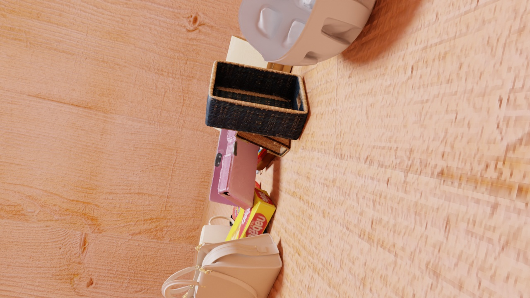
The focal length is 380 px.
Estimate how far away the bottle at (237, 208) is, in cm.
103.3
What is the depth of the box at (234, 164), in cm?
86.9
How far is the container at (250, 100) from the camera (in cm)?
75.4
